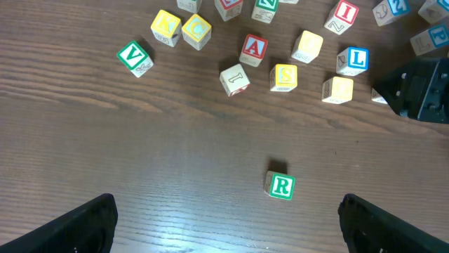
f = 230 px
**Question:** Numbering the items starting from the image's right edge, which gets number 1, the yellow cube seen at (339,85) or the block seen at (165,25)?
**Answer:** the yellow cube

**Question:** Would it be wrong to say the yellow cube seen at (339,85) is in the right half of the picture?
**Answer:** no

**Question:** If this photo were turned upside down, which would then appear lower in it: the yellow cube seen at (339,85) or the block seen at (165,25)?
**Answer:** the block

